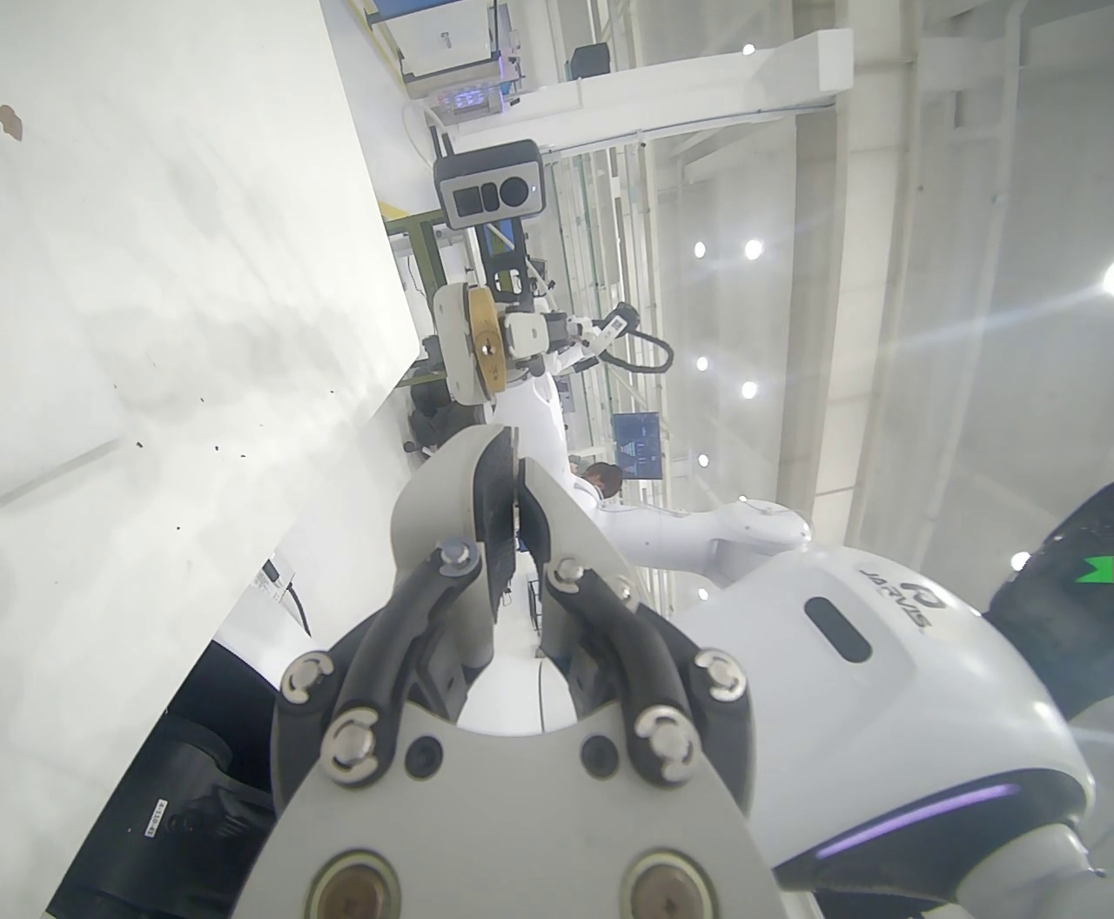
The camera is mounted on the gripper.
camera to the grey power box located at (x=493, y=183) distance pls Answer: 24.6 cm
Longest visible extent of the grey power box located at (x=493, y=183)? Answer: 6.5 cm
